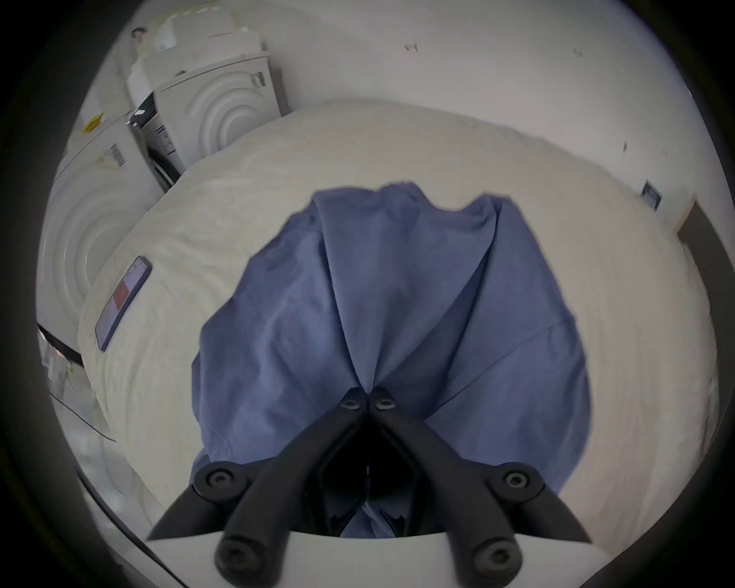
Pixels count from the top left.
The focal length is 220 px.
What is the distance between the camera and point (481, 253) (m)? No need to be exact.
~0.20 m

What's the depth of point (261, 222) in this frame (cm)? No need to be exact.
~23 cm

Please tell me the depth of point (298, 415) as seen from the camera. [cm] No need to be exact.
~14 cm

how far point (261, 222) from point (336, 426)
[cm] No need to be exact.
~24 cm

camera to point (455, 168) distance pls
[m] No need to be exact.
~0.27 m

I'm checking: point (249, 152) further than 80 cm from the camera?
no

